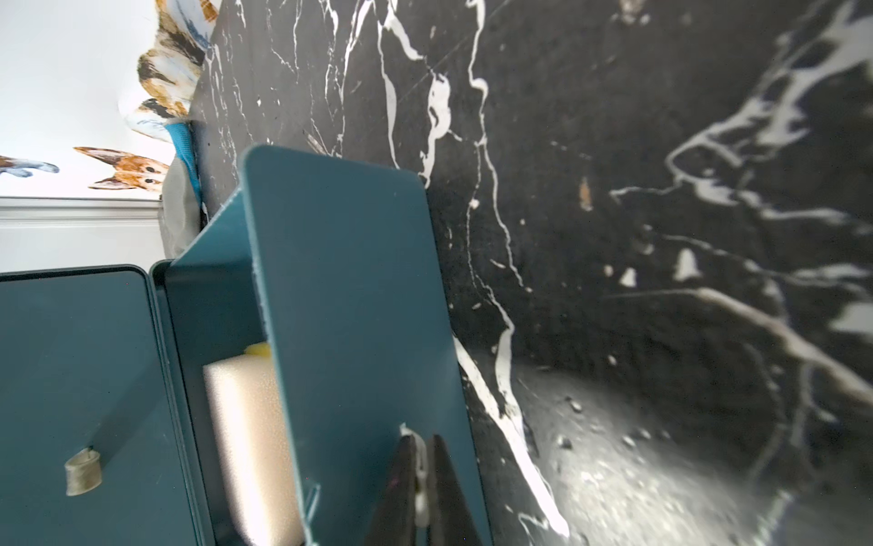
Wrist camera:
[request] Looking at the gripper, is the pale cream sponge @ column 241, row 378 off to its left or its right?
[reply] Left, as far as I can tell.
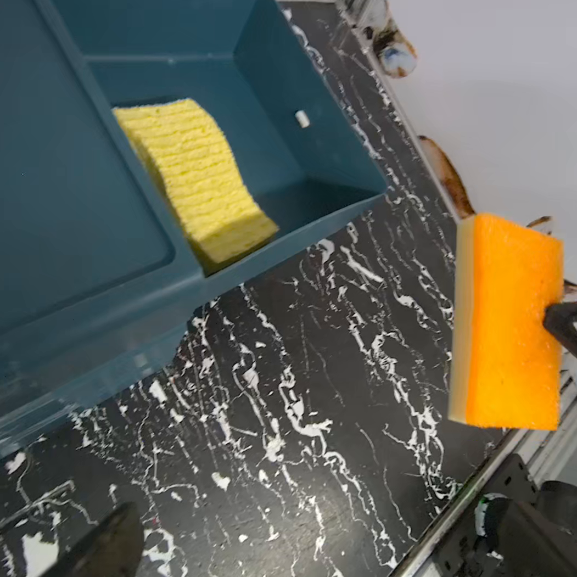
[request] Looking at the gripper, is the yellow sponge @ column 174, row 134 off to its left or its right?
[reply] Left, as far as I can tell.
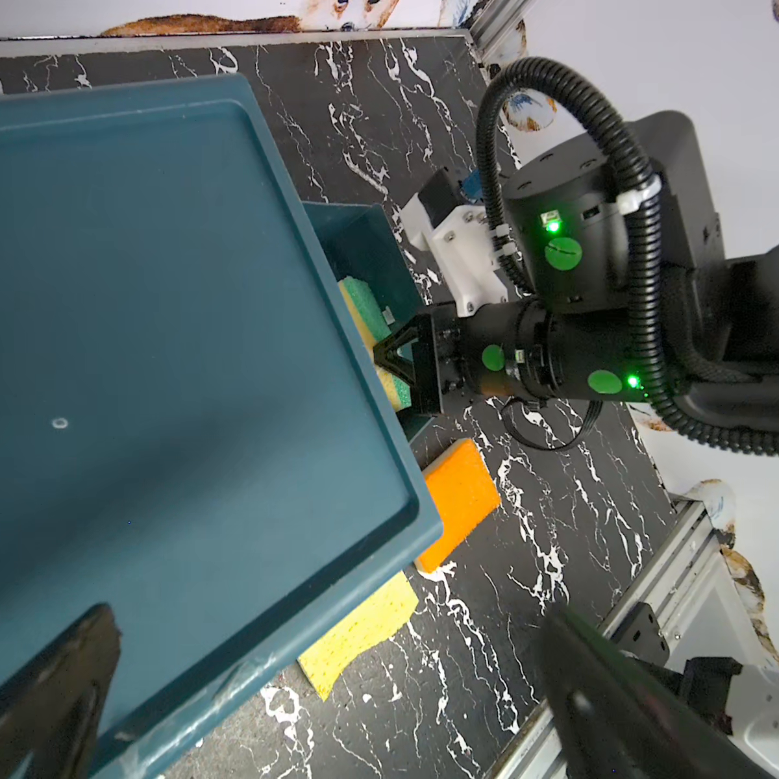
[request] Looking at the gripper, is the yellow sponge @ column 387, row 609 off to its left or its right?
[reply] Right, as far as I can tell.
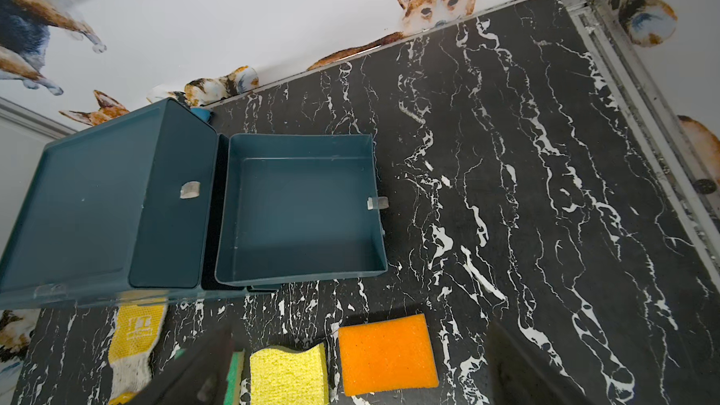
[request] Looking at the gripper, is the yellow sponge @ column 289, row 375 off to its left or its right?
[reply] Left, as far as I can tell.
